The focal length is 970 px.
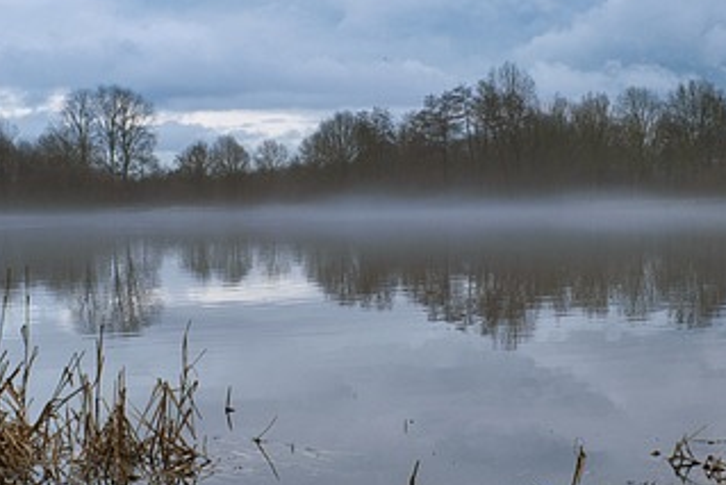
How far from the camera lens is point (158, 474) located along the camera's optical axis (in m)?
6.87

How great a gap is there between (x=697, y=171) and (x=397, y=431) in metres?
74.2

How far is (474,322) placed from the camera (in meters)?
14.7

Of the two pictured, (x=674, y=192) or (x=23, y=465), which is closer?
(x=23, y=465)

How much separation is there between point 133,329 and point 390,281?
7637 millimetres

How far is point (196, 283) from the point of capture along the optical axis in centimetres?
2301

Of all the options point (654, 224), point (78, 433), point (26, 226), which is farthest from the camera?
point (26, 226)

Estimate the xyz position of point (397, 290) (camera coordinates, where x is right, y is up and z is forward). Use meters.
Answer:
(0.70, -0.98, 19.61)

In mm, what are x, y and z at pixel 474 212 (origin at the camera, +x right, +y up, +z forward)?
(8454, 2185, 73648)

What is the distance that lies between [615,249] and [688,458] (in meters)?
23.9

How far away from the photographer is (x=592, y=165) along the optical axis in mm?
79140

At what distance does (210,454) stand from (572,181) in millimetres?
74748

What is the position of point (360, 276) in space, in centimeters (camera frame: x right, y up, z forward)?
(-5, -82, 2305)

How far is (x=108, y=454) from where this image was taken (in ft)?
22.7

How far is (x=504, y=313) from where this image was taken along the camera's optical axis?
1564 cm

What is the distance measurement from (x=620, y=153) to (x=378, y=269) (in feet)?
195

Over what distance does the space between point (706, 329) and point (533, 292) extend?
518 cm

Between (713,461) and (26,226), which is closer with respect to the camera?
(713,461)

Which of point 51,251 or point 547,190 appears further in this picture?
point 547,190

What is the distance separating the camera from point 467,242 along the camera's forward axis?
36385 millimetres

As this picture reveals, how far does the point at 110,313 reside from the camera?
1732 cm

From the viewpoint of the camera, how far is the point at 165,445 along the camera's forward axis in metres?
7.06

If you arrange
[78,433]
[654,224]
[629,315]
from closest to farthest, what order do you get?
[78,433] < [629,315] < [654,224]
